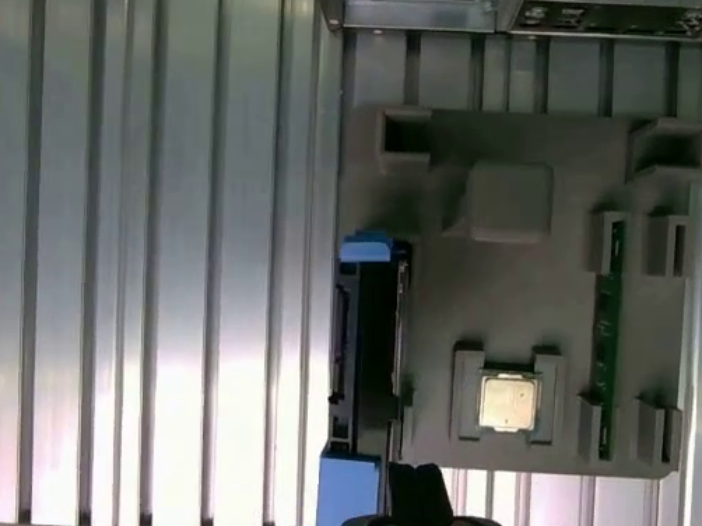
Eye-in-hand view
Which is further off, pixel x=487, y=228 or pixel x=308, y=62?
pixel x=308, y=62

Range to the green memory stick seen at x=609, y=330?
30.4 centimeters

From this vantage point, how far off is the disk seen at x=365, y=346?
18.8 centimeters

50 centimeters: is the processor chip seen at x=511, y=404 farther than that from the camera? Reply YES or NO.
NO

